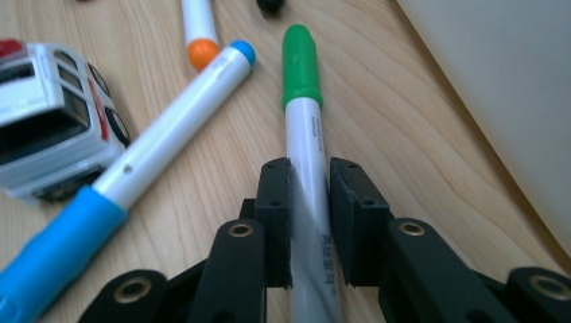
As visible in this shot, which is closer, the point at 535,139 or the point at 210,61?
the point at 535,139

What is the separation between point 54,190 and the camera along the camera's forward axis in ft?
0.338

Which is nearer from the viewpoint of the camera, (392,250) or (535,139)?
(392,250)

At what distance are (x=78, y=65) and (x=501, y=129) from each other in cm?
16.3

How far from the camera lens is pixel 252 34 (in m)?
0.156

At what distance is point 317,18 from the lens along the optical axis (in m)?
0.163

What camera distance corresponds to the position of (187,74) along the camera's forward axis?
0.468 ft

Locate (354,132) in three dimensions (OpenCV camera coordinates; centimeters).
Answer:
(3.1, -1.3, 12.9)

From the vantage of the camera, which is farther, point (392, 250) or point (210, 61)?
point (210, 61)

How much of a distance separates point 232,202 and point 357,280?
0.057 metres

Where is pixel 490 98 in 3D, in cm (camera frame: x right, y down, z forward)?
(7.8, -2.4, 11.0)

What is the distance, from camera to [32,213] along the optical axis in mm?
110

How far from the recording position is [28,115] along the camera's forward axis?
0.282 ft

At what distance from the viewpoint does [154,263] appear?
10.3 centimetres

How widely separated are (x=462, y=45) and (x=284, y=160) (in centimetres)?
9.0

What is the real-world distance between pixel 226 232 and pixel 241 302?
0.020 meters

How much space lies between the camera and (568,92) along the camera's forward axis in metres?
0.084

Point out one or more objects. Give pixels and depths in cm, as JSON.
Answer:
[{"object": "blue marker", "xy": [144, 170], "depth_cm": 10.4}, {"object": "green-capped marker", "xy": [306, 121], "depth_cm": 9.9}, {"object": "white toy car", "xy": [47, 117], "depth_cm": 8.9}]
